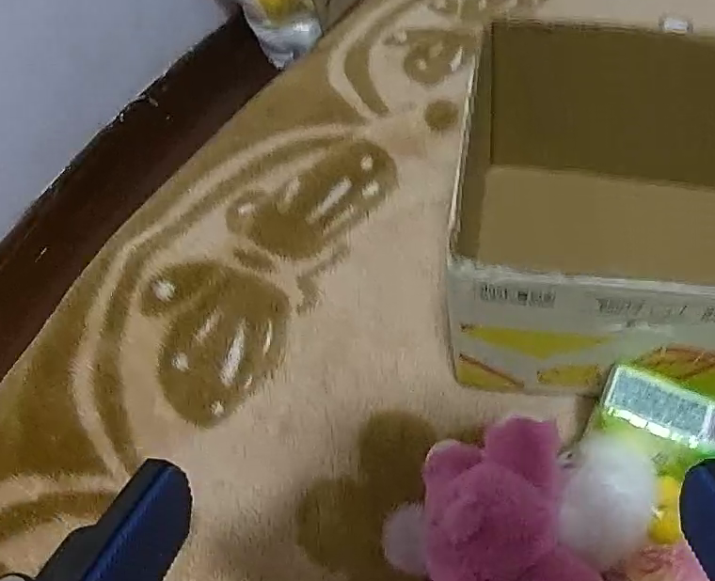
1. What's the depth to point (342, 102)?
43.4 cm
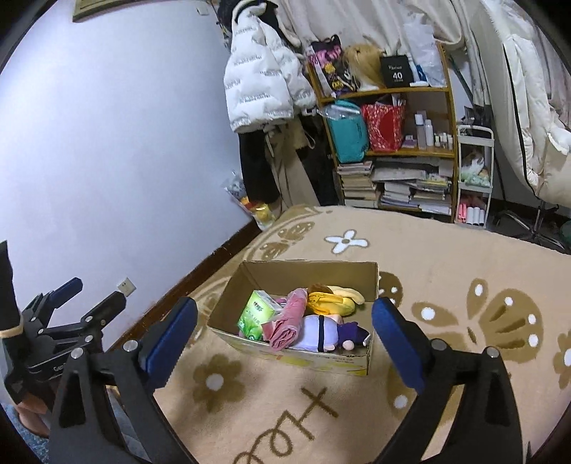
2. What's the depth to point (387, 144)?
96.4 cm
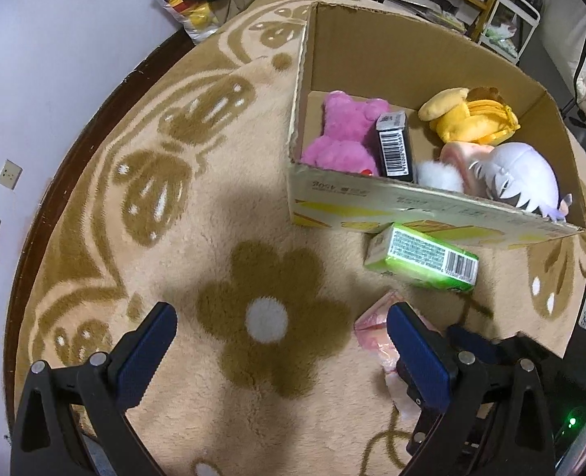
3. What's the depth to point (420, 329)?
8.6 cm
